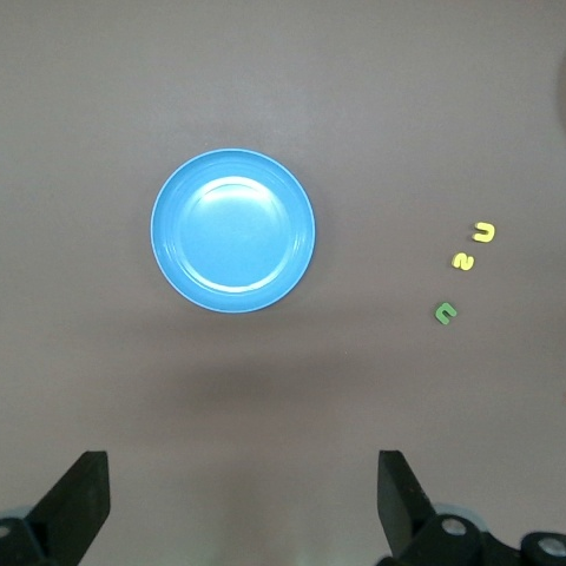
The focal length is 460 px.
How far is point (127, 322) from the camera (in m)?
0.590
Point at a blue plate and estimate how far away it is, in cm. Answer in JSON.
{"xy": [231, 212], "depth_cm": 56.3}
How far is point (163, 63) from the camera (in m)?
0.534
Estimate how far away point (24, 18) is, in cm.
52.2
